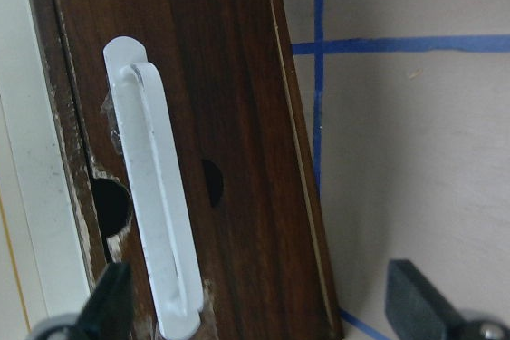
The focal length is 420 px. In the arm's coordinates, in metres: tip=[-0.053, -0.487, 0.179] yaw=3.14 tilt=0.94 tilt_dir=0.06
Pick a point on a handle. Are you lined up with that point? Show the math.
Handle: pixel (136, 85)
Spot straight below the gripper: (489, 175)
Gap right in the picture ~ -0.148 m
Gap up in the picture ~ 0.056 m
Picture right, in the arm's axes = (cos(yaw), sin(yaw)) = (cos(3.14), sin(3.14)) = (-1.000, 0.002)
Picture up, in the arm's axes = (-sin(yaw), cos(yaw)) = (-0.002, -1.000)
Move = gap right * picture right + gap up * picture up = -0.148 * (-1.000, 0.002) + 0.056 * (-0.002, -1.000) = (0.148, -0.056) m
Target = tip + move = (-0.053, -0.487) + (0.148, -0.056) = (0.095, -0.543) m
Distance to move = sqrt(0.148**2 + (-0.056)**2) = 0.158 m
Lined up (within 0.02 m)? 0.158 >= 0.02, so no
